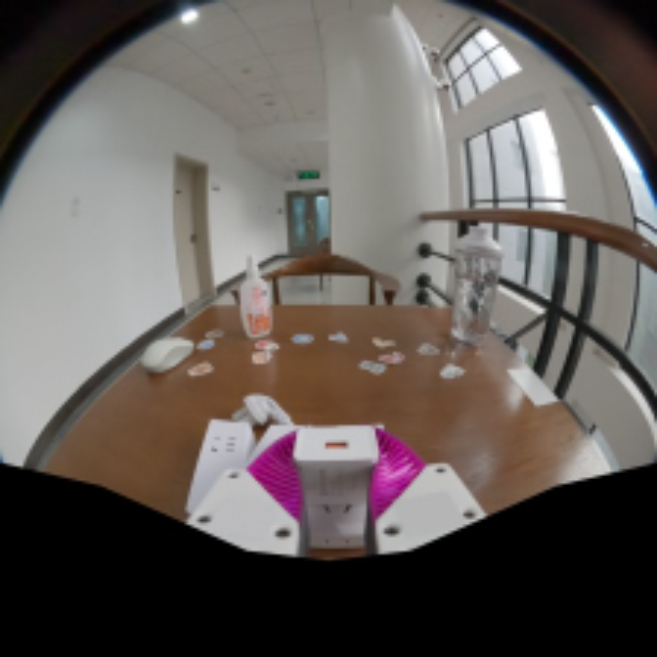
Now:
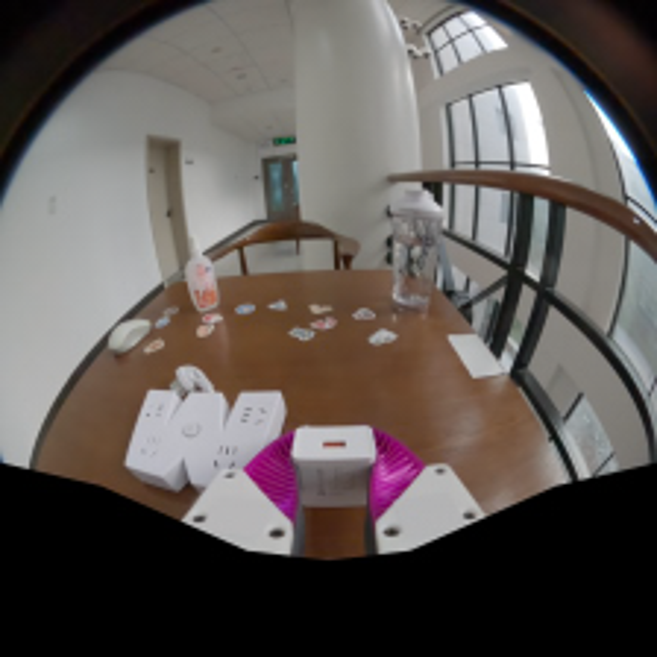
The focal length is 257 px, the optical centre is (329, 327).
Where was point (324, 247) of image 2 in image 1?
[358, 283]
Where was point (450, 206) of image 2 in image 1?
hidden
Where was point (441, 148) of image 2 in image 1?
[461, 186]
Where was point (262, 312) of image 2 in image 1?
[323, 343]
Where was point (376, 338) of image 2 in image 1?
[447, 373]
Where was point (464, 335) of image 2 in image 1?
[521, 369]
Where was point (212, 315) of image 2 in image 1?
[266, 342]
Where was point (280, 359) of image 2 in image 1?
[356, 392]
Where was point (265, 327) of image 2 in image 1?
[330, 358]
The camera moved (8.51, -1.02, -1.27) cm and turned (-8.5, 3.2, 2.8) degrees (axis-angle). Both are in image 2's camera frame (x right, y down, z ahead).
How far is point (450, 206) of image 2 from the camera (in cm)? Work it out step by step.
In image 1: hidden, so can't triangulate
Depth by eye ~ 516.7 cm
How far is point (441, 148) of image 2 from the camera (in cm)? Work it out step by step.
In image 1: (461, 186)
Lens distortion: too large to triangulate
Depth by eye ~ 467.1 cm
